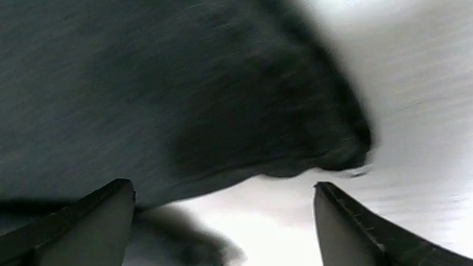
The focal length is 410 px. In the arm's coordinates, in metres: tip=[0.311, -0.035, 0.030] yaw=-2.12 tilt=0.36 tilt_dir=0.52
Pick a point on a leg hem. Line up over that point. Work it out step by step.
Leg hem: pixel (324, 135)
Going straight down, the gripper lands at: (244, 153)
Gap right in the picture ≈ 0.030 m
Gap up in the picture ≈ 0.017 m
Picture right, in the arm's axes = (cos(yaw), sin(yaw)) = (cos(-2.12), sin(-2.12)) = (-0.522, -0.853)
Picture up, in the arm's axes = (-sin(yaw), cos(yaw)) = (0.853, -0.522)
Move = gap right × picture right + gap up × picture up = 0.030 × (-0.522, -0.853) + 0.017 × (0.853, -0.522) = (-0.001, -0.034) m
Target = tip + move = (0.311, -0.035) + (-0.001, -0.034) = (0.310, -0.069) m
Distance to move = √((-0.001)² + (-0.034)²) = 0.034 m
Already lined up (within 0.02 m)? 0.034 ≥ 0.02, so no
